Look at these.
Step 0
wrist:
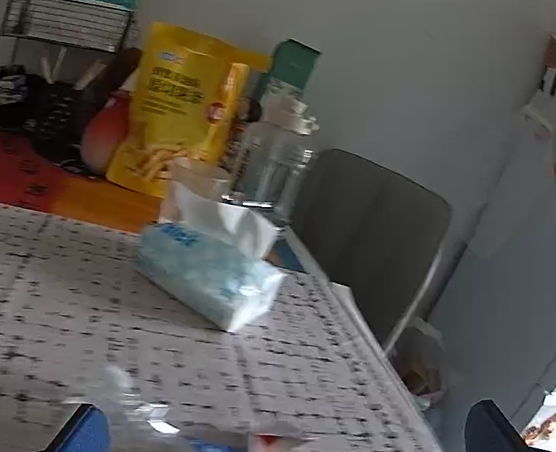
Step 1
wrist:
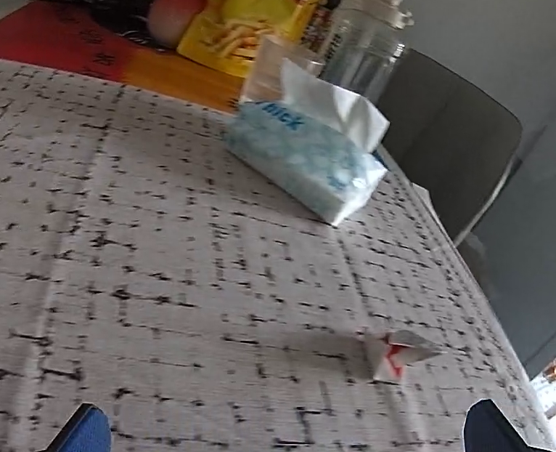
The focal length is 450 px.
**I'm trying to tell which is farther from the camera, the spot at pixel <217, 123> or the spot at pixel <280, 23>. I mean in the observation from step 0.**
The spot at pixel <280, 23>

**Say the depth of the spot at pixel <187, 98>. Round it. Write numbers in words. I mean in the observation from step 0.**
Seventy-one centimetres

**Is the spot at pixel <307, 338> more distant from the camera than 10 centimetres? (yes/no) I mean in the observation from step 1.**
Yes

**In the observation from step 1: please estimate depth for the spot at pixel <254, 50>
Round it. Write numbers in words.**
Sixty-five centimetres

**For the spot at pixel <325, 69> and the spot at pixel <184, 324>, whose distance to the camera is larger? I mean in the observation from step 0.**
The spot at pixel <325, 69>

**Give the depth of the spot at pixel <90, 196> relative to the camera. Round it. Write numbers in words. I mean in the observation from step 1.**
Thirty centimetres

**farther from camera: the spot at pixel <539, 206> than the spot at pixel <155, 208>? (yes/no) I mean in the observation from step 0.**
Yes

